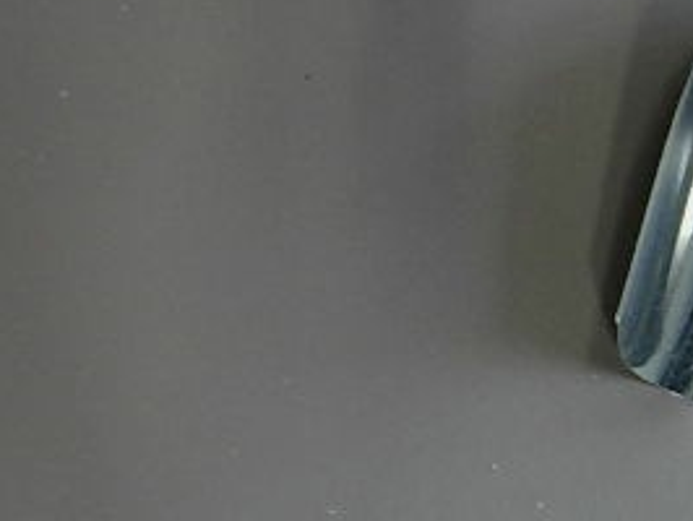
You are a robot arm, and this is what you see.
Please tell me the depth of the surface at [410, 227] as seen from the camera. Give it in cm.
Roughly 39.4cm.
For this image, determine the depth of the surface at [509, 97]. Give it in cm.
Depth: 39.6cm.
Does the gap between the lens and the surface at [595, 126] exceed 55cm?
no
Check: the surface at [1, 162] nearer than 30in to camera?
yes
